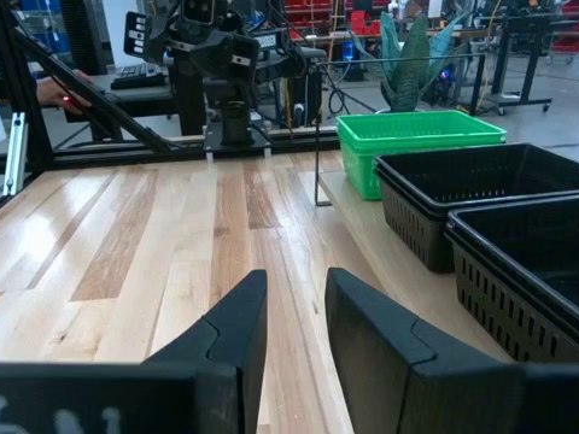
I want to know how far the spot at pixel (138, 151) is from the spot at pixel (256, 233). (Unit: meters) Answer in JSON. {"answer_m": 0.385}
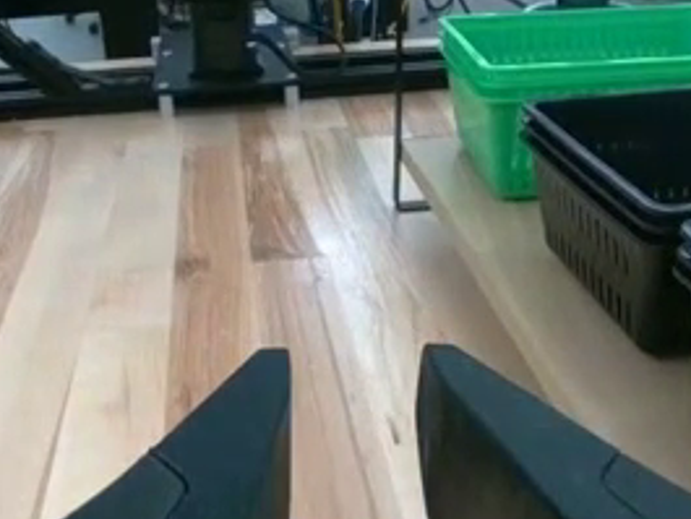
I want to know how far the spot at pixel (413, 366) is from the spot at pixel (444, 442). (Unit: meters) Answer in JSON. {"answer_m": 0.290}
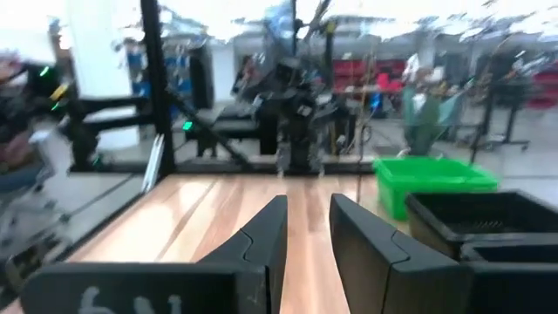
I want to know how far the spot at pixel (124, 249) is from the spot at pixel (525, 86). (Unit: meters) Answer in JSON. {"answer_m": 4.571}
